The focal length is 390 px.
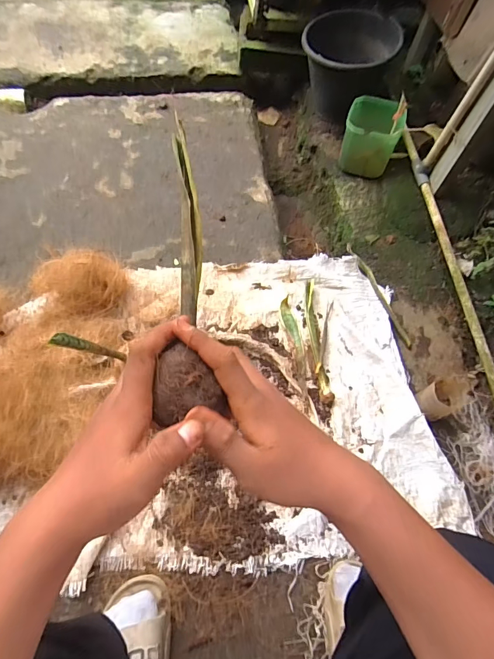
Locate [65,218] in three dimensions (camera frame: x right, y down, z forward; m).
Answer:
(-0.480, -0.294, 1.027)

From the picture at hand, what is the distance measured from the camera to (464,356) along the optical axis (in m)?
0.939

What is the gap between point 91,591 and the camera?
2.168ft

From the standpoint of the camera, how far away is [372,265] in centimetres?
105.0

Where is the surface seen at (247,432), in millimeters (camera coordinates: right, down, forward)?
(1, 70, 263)

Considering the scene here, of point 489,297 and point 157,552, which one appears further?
point 489,297

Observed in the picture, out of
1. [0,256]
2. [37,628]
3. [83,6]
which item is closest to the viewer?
[37,628]

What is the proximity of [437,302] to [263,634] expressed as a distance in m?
0.823

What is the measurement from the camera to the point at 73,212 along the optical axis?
1.040 metres

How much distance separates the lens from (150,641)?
594 mm

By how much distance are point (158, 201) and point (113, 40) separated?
0.783 m

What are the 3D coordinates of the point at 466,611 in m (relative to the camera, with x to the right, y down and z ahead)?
(0.138, 0.178, 0.246)

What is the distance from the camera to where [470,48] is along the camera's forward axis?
99.3cm

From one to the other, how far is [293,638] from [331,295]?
2.267 feet

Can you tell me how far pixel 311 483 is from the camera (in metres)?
0.262

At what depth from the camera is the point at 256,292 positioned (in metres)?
0.961

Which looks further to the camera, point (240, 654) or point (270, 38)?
point (270, 38)

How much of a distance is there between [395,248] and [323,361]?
16.35 inches

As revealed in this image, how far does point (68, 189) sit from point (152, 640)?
1055 millimetres

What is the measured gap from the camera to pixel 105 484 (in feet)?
0.763

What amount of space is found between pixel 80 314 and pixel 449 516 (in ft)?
2.849

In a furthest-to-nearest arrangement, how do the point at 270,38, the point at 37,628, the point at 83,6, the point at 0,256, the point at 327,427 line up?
the point at 83,6 → the point at 270,38 → the point at 0,256 → the point at 327,427 → the point at 37,628

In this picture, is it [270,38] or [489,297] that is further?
[270,38]
